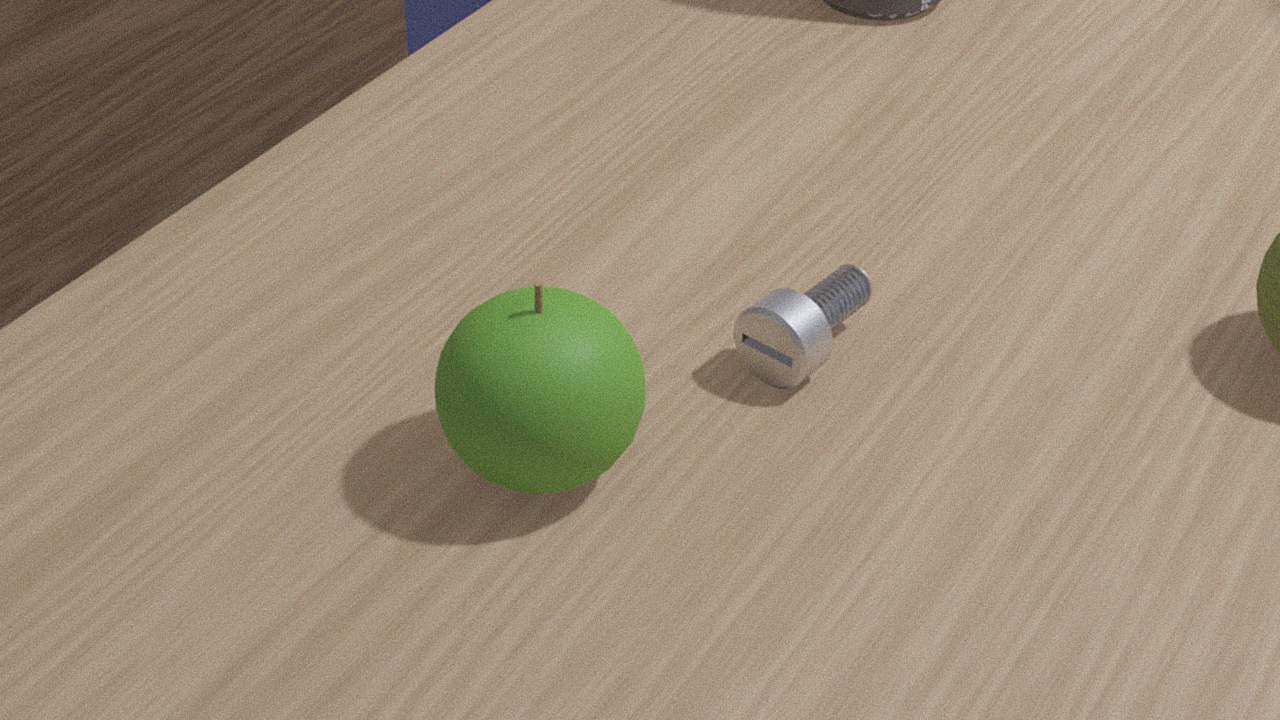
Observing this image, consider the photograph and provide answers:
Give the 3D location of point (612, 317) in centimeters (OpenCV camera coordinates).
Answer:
(-0.8, -1.3, 57.5)

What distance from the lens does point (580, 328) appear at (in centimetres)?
55.9

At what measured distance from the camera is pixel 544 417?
1.804 feet

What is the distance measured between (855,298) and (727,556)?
11.8 cm

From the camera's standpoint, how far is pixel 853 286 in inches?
25.27

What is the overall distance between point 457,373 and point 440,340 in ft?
0.297

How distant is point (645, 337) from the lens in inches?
25.66

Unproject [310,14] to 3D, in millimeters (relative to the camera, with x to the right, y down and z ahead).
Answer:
(-216, -227, 1242)

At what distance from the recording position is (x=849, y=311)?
642mm

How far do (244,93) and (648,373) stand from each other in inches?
25.74

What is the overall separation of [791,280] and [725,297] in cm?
2.6

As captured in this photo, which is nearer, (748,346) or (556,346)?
(556,346)

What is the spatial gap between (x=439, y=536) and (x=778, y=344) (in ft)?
0.423

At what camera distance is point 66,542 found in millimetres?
567

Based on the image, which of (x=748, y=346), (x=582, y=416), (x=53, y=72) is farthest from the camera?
(x=53, y=72)

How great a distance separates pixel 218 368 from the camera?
63.4 cm

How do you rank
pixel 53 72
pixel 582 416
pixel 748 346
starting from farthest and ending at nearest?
pixel 53 72, pixel 748 346, pixel 582 416

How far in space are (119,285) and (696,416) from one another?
0.703 ft

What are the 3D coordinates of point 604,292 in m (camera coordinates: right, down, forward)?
(-0.013, -0.024, 0.672)

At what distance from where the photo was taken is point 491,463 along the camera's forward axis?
561 millimetres

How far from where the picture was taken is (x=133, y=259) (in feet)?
2.241

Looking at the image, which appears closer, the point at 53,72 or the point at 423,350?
the point at 423,350
